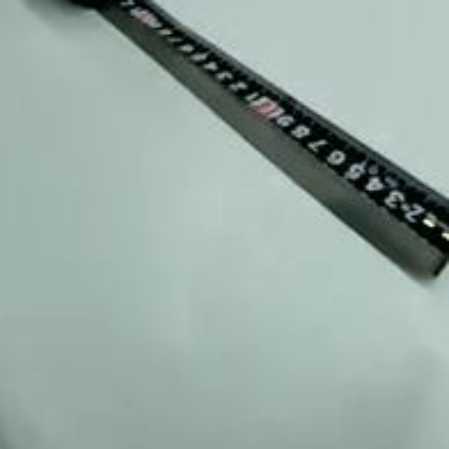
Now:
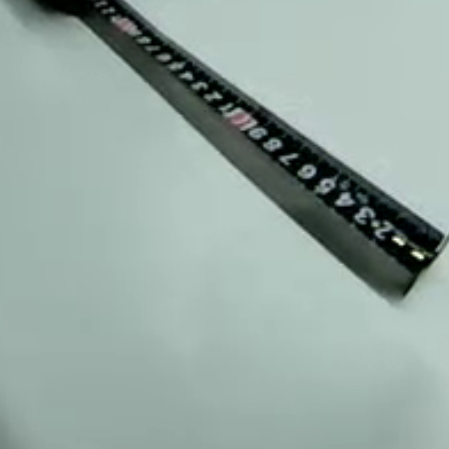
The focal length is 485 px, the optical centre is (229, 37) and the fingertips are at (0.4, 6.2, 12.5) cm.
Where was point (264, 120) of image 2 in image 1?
[290, 108]
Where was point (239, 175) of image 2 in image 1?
[266, 163]
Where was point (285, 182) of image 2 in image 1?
[314, 168]
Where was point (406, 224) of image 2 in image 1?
[435, 206]
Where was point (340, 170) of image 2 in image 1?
[368, 155]
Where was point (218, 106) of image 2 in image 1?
[244, 95]
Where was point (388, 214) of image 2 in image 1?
[417, 197]
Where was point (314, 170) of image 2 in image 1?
[343, 156]
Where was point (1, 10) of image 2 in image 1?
[14, 4]
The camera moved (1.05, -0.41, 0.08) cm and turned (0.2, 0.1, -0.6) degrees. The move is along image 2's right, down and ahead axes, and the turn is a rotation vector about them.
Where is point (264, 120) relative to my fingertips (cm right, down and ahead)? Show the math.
Match in image 1: (290, 108)
Lens distortion: small
Without the rotation = (290, 108) rotated by (-0.2, -0.1, 0.6) degrees = (288, 110)
Parallax in x = 288 - 264 = 24 px
Pixels from centre = 288 - 229 = 59 px
Depth = (focal length × move right - pixels from centre × move ahead) / parallax = (485 × 1.05 - 59 × 0.08) / 24 = (509.25 - 4.72) / 24 = 504.53 / 24 = 21.0 cm
Right of the camera = (x - centre x) × depth / focal length = (264 - 229) × 21.0 / 485 = 1.5 cm
Down from the camera = (y - centre y) × depth / focal length = (120 - 37) × 21.0 / 485 = 3.6 cm
Offset = (right, down, depth) - fingertips = (1.5, 3.6, 21.0) - (0.4, 6.2, 12.5) = (1.1, -2.6, 8.5) cm
Between the fingers? no
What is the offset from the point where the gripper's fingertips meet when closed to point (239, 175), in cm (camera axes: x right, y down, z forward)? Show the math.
Match in image 1: (266, 163)
Lens distortion: small
Without the rotation = (266, 163) rotated by (-0.2, -0.1, 0.6) degrees = (264, 165)
Parallax in x = 264 - 239 = 25 px
Pixels from centre = 264 - 229 = 35 px
Depth = (focal length × move right - pixels from centre × move ahead) / parallax = (485 × 1.05 - 35 × 0.08) / 25 = (509.25 - 2.8) / 25 = 506.45 / 25 = 20.3 cm
Right of the camera ≈ 0.4 cm
Down from the camera ≈ 5.9 cm
Offset = (right, down, depth) - fingertips = (0.4, 5.9, 20.3) - (0.4, 6.2, 12.5) = (0.0, -0.3, 7.8) cm
Between the fingers? no
